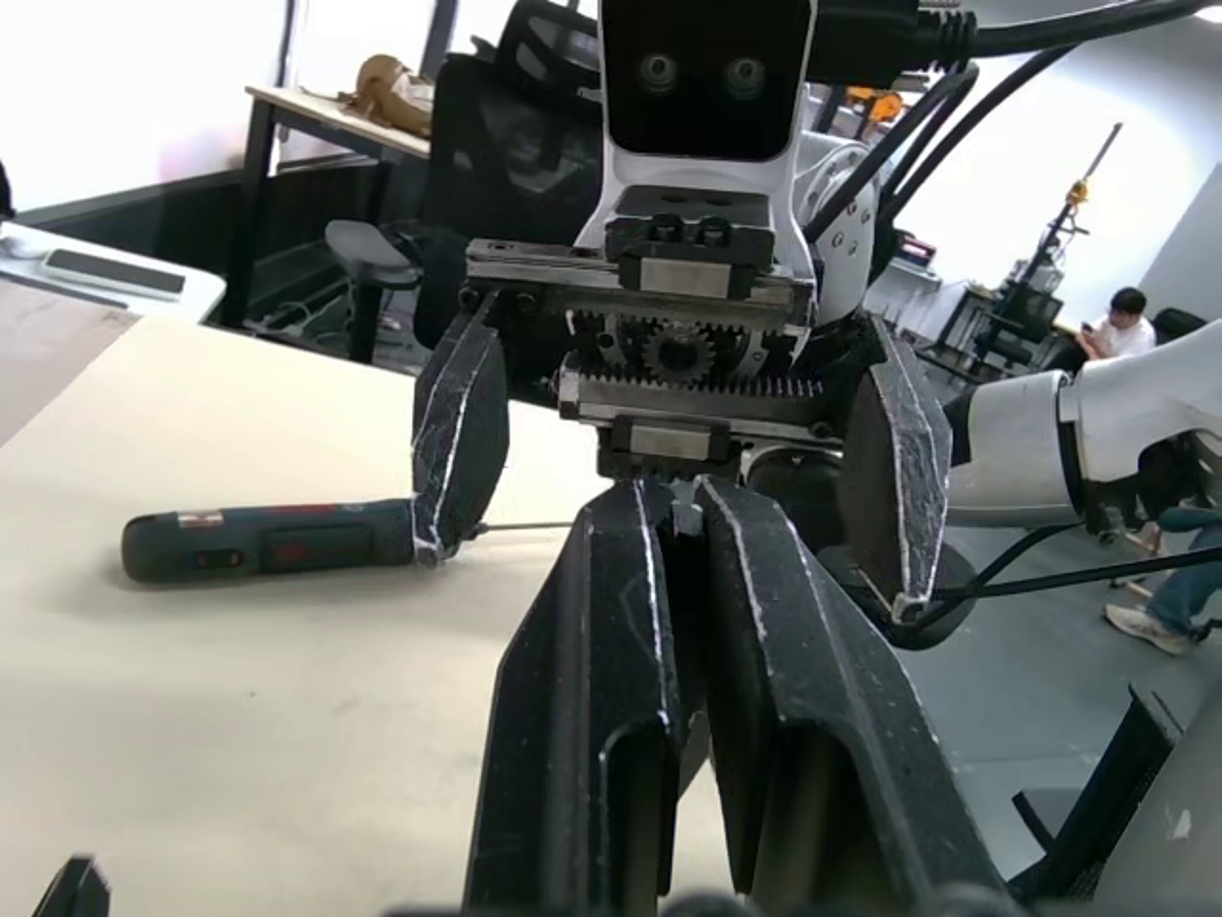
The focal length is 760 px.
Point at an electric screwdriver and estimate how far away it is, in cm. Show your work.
Pixel: (268, 541)
Edge pixels: (264, 507), (269, 574)
Span in the image = √((269 − 264)² + (574 − 507)²) = 67 px
Physical span ≈ 3.4 cm
Distance from the camera = focal length × physical span ÷ span in the image = 760 × 3.4 ÷ 67 = 38.6 cm
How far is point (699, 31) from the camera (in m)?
0.138
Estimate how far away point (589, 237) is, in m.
0.169
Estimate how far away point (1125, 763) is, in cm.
54.1
